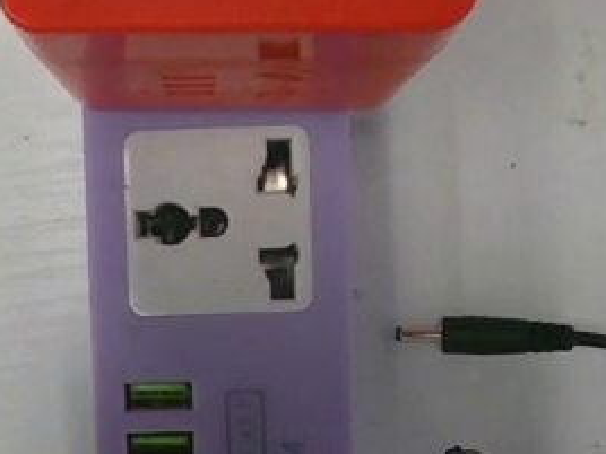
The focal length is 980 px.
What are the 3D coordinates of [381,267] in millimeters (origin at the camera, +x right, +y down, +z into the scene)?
(16, 9, 212)

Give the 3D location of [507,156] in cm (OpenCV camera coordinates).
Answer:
(4.2, -1.4, 21.6)

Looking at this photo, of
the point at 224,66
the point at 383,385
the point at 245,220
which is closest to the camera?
the point at 224,66

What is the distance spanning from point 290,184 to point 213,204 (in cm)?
1.4

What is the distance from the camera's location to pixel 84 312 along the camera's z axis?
20.6cm

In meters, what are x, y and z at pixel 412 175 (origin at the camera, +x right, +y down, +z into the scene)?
(0.022, -0.010, 0.213)

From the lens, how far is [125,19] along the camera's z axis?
0.12 meters

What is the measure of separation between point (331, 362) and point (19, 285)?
0.235 ft

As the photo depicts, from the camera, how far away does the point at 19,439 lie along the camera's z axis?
203 millimetres

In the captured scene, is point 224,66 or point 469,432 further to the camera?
point 469,432

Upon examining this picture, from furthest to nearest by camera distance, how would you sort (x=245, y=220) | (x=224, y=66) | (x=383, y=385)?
(x=383, y=385) > (x=245, y=220) > (x=224, y=66)

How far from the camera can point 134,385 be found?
0.18 m

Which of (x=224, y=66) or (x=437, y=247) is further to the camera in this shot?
(x=437, y=247)

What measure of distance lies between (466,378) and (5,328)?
100 millimetres

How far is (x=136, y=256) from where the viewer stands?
0.579ft

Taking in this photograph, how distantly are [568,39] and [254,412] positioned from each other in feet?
0.34

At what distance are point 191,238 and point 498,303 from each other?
7.3cm

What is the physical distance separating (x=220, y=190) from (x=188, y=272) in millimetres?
16

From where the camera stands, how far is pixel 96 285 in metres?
0.18

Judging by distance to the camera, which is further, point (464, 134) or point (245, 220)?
point (464, 134)

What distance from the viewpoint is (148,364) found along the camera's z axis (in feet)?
0.58

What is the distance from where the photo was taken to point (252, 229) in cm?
17.8

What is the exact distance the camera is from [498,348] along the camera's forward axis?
8.26 inches
